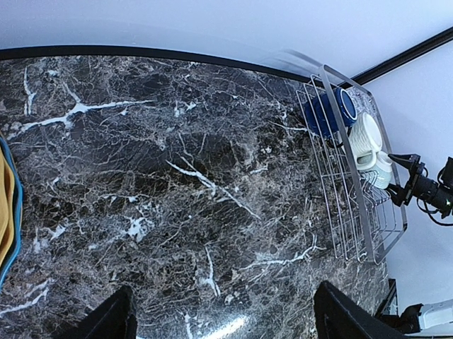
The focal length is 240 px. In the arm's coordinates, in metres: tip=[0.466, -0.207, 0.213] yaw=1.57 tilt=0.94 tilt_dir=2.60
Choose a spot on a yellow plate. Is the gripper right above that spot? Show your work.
Yellow plate: at (8, 176)
Where the gripper would land: (125, 268)
Error right in the image ≈ -0.129 m
Error up in the image ≈ 0.070 m
Image right, in the arm's axes = (cos(yaw), sin(yaw)) = (cos(1.57), sin(1.57)) = (0.001, 1.000)
Image up, in the arm's axes = (-sin(yaw), cos(yaw)) = (-1.000, 0.001)
Move = error right * image right + error up * image up = -0.129 * (0.001, 1.000) + 0.070 * (-1.000, 0.001) = (-0.070, -0.129) m
Goal = tip + move = (0.466, -0.207) + (-0.070, -0.129) = (0.396, -0.336) m
Length of the move = sqrt((-0.070)^2 + (-0.129)^2) = 0.147 m
Lined up (within 0.02 m)? 0.147 >= 0.02, so no
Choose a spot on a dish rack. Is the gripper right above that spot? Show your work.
Dish rack: at (367, 224)
Where the gripper would land: (125, 268)
Error right in the image ≈ 0.356 m
Error up in the image ≈ 0.050 m
Image right, in the arm's axes = (cos(yaw), sin(yaw)) = (cos(1.57), sin(1.57)) = (0.001, 1.000)
Image up, in the arm's axes = (-sin(yaw), cos(yaw)) = (-1.000, 0.001)
Move = error right * image right + error up * image up = 0.356 * (0.001, 1.000) + 0.050 * (-1.000, 0.001) = (-0.050, 0.356) m
Goal = tip + move = (0.466, -0.207) + (-0.050, 0.356) = (0.416, 0.149) m
Length of the move = sqrt((-0.050)^2 + 0.356^2) = 0.359 m
Lined up (within 0.02 m)? 0.359 >= 0.02, so no
